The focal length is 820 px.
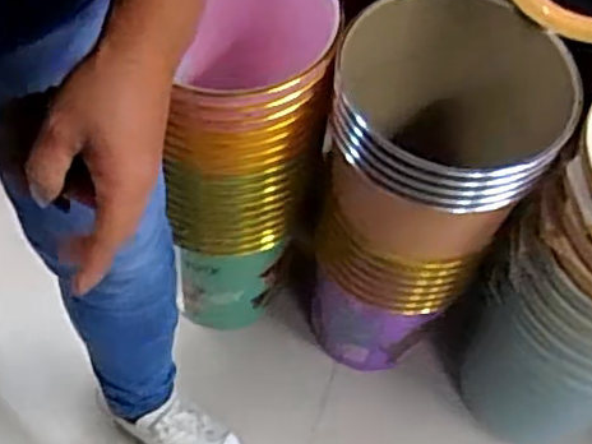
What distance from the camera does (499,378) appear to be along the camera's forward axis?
1040mm

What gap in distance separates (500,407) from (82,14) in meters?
0.729

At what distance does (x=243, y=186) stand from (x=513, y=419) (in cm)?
46.1

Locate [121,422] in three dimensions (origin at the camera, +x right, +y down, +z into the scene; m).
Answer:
(-0.237, 0.272, 1.083)

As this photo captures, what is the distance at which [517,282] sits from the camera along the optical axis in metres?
0.946

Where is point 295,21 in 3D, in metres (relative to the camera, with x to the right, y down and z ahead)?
(-0.002, -0.206, 0.865)

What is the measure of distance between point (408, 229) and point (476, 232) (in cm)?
7.6

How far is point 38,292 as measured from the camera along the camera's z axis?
129.6 centimetres

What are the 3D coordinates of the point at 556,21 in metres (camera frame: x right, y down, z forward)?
(0.267, -0.205, 0.868)

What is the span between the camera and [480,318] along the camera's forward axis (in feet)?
3.602

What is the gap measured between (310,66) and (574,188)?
0.290 meters

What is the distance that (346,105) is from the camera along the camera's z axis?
0.843 metres

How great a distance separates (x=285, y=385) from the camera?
124.6cm

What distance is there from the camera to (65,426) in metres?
1.216

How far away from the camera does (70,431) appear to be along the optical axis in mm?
1213

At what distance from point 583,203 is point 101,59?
1.743 feet

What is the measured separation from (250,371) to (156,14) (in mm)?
853

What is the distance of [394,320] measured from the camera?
115.1 centimetres
